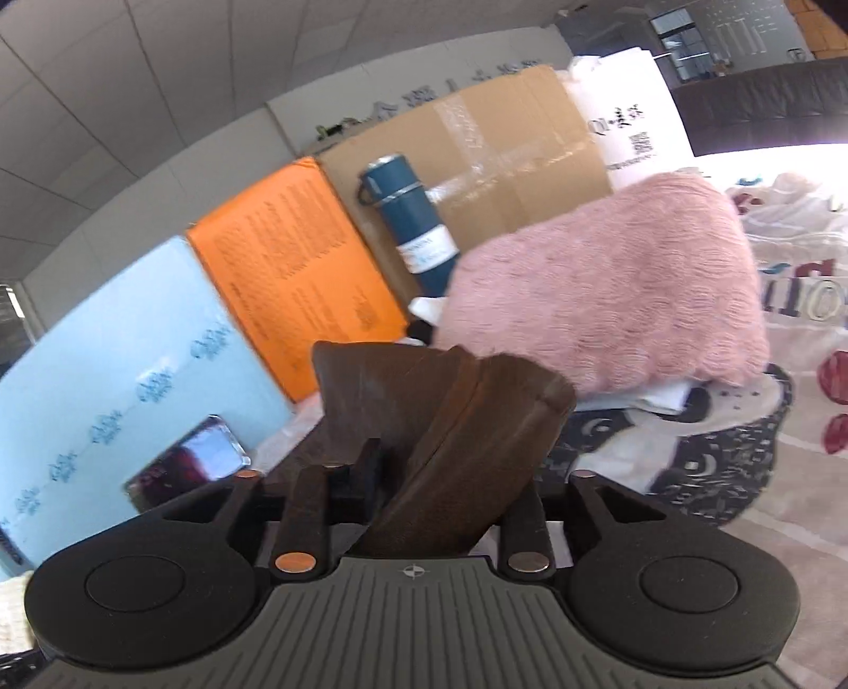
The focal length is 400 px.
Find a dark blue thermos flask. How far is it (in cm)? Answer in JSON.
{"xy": [390, 187], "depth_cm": 43.4}
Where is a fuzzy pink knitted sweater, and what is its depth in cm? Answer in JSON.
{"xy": [637, 288], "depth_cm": 18.3}
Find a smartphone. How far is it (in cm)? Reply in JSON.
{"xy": [210, 453], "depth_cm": 41.3}
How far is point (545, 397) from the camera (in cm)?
7.8
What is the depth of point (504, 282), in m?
0.256
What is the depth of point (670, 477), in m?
0.145
